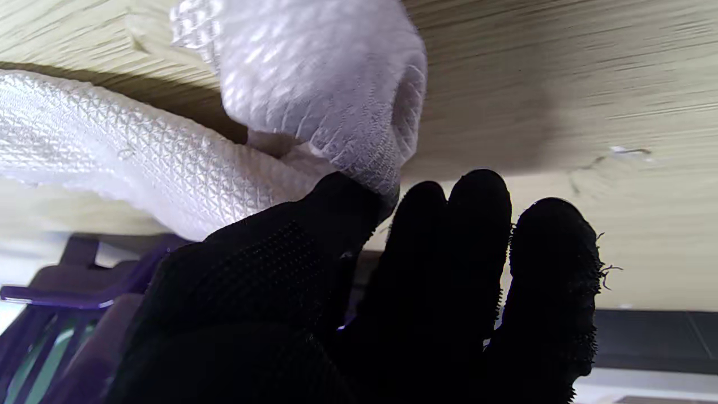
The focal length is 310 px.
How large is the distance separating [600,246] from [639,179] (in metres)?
0.101

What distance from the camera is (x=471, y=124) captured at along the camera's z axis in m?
0.114

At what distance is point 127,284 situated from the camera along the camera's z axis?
238mm

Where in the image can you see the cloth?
(315, 106)

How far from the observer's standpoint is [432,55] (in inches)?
3.51

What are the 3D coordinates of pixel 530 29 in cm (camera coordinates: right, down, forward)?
(4.4, -4.4, 8.0)

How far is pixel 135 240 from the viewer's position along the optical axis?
11.26 inches

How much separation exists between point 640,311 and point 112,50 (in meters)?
0.699

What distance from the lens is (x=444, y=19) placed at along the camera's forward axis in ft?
0.261

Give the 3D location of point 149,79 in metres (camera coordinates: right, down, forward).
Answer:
(-0.070, -0.041, 0.101)

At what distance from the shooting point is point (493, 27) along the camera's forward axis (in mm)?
81

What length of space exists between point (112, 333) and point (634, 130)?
0.286 m

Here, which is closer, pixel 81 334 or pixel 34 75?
pixel 34 75

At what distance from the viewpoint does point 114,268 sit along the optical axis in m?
0.273

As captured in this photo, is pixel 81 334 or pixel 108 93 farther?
pixel 81 334

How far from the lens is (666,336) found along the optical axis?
48.0 cm

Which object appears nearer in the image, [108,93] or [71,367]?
[108,93]

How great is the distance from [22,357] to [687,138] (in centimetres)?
43.5
